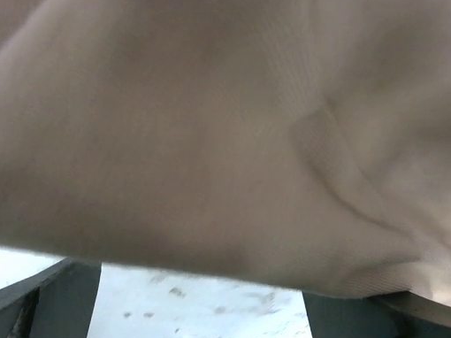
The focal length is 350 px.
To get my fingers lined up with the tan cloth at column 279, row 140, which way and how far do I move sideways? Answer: Right 0.023 m.
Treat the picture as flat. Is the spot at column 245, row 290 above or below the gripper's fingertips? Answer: Below.
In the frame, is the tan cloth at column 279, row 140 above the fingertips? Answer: Yes.
